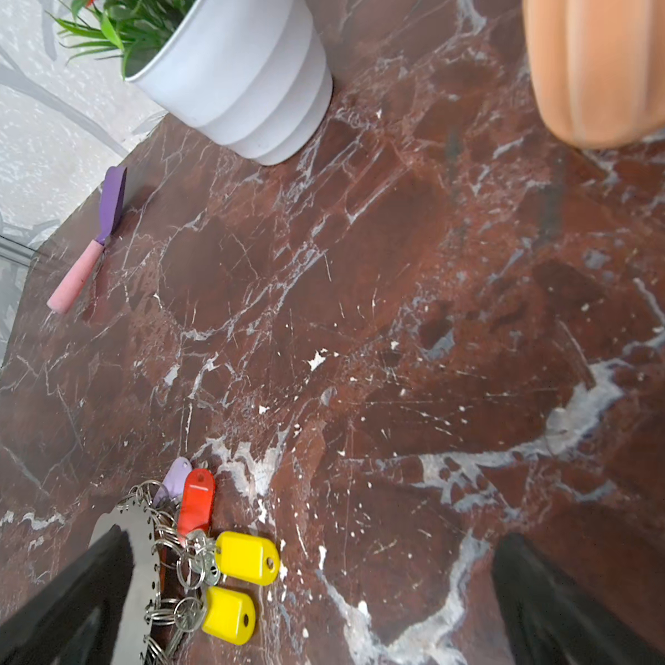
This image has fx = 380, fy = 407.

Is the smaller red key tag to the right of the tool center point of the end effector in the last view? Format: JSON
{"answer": false}
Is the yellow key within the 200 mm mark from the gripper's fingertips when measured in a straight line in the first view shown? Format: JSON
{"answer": true}
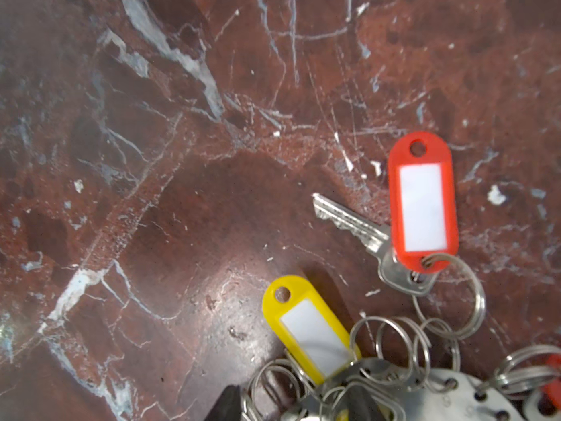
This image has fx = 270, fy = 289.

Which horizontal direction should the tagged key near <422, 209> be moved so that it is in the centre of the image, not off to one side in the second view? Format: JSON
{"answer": "left"}
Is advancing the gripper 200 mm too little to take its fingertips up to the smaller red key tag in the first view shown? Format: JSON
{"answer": false}
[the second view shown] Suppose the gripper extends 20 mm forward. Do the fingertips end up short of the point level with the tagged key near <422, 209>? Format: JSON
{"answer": true}
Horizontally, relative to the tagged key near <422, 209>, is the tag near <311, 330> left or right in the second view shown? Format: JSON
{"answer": "left"}
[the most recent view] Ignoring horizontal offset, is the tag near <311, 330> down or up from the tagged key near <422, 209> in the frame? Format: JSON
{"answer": "down"}
